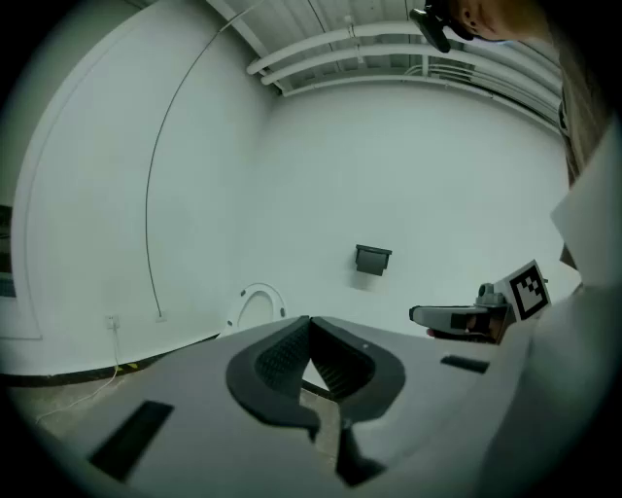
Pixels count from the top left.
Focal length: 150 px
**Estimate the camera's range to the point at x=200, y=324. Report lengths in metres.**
0.981 metres

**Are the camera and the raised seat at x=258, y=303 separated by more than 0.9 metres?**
No

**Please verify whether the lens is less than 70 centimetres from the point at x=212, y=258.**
No

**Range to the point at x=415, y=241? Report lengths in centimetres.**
70.1 centimetres

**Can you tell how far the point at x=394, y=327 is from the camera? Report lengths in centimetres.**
69.7 centimetres

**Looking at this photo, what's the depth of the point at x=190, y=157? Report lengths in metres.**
0.733 metres

